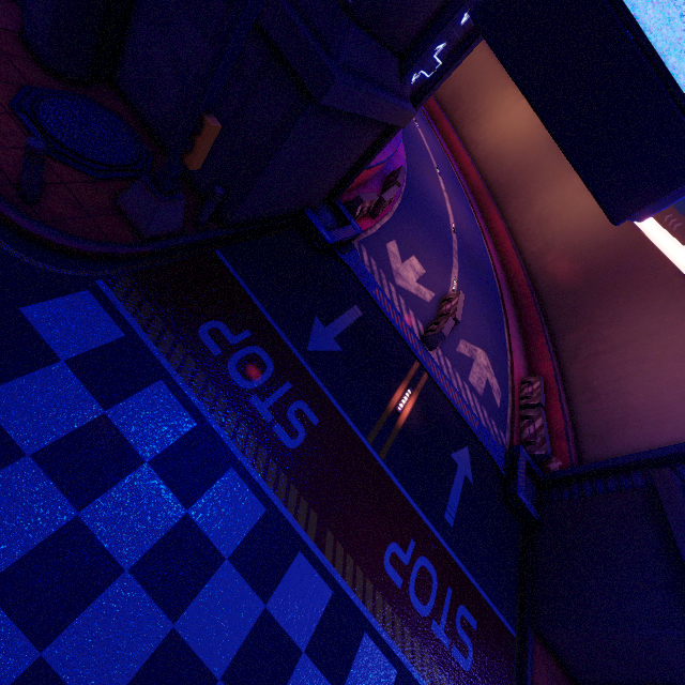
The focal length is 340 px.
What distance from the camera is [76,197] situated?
19.1 ft

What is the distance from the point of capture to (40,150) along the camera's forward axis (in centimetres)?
465

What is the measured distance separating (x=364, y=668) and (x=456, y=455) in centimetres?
594

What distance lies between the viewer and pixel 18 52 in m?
6.38

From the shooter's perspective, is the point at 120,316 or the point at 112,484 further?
the point at 120,316

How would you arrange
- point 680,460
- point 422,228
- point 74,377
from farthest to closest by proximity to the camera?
point 422,228 → point 680,460 → point 74,377

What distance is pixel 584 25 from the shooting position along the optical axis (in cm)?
295

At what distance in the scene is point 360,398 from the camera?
28.1 ft

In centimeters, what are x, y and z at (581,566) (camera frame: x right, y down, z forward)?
(631, 591, 903)

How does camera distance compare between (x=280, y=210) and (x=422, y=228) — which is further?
(x=422, y=228)

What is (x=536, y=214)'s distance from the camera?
2758 cm

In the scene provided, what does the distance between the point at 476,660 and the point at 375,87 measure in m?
11.9

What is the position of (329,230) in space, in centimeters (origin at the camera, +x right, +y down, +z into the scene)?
(-43, -361, 1105)

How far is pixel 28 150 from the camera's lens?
463cm

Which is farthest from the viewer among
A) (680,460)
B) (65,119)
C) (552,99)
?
(680,460)

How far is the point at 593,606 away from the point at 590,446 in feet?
22.4

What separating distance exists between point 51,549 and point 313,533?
3.68 m

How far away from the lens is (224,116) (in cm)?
673

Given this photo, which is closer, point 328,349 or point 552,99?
point 552,99

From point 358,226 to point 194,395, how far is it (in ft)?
28.2

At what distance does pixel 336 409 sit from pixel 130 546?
4.47m

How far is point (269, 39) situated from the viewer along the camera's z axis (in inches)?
227

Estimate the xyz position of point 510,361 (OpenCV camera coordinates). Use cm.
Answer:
(868, 97, 1775)
